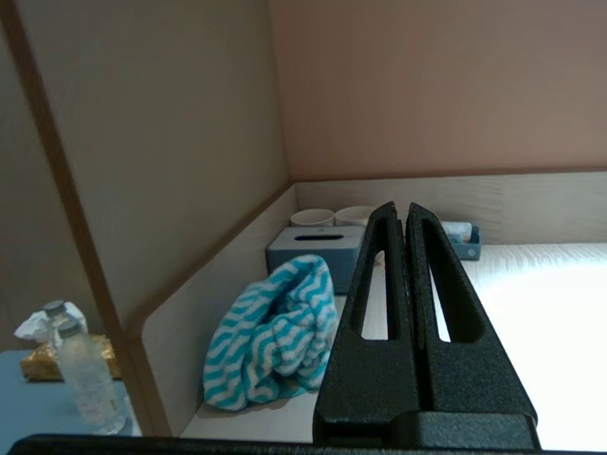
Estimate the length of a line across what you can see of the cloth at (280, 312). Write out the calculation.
Real size ≈ 17.7 cm
Opposite edges: (253, 404), (297, 256)
Apparent size = √((297 - 253)² + (404 - 256)²) = 154 px
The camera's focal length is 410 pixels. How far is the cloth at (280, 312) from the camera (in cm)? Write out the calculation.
Depth = focal length × real size / apparent size = 410 × 17.7 / 154 = 47.1 cm
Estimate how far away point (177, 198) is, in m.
0.477
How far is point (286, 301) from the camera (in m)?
0.514
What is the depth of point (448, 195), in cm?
82.8
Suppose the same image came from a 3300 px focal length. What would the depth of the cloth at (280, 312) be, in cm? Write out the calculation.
Depth = focal length × real size / apparent size = 3300 × 17.7 / 154 = 379.3 cm
